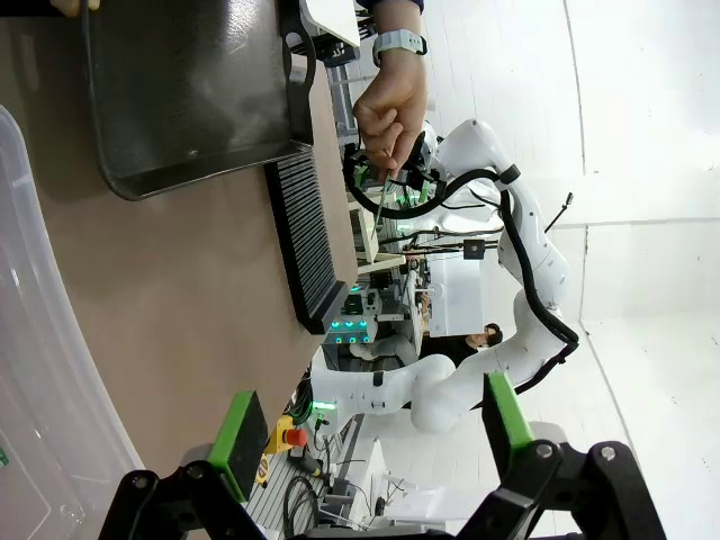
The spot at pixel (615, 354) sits 3.843 m from the camera.
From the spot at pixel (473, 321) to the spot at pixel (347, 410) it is 1.940 m.
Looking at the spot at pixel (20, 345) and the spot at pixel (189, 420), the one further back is the spot at pixel (189, 420).
